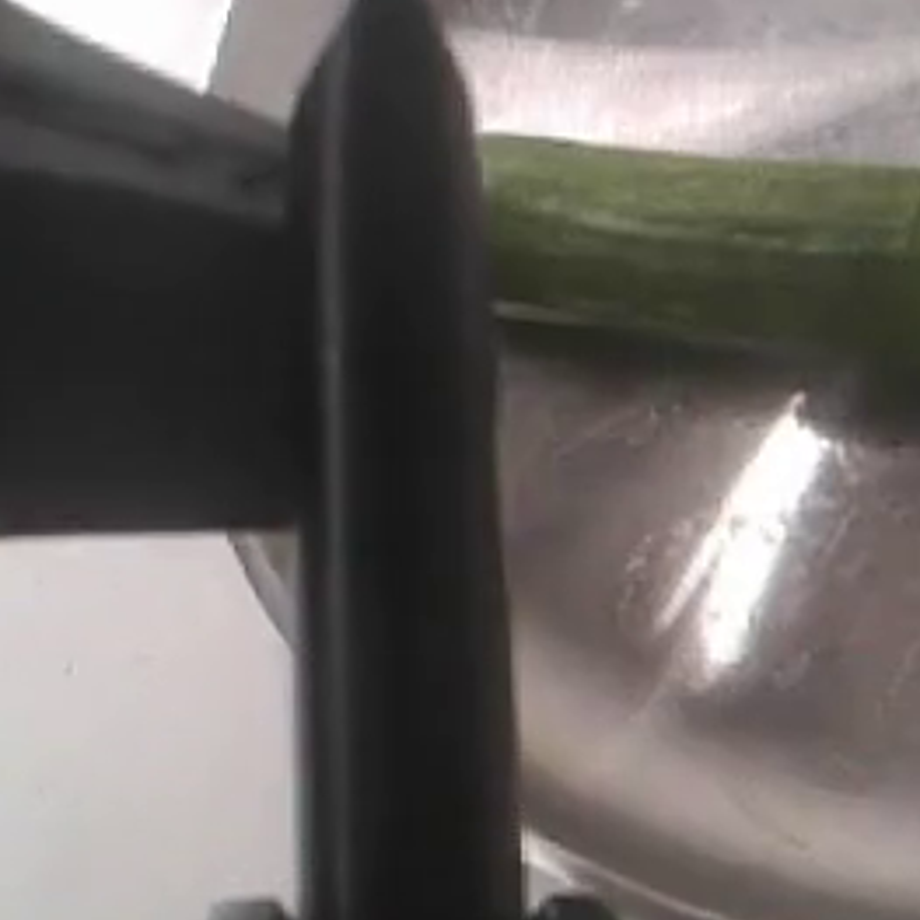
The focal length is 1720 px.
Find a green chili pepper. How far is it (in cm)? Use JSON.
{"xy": [739, 250], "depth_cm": 21.5}
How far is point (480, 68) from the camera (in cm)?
27.3
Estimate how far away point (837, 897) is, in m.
0.201
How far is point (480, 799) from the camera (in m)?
0.101
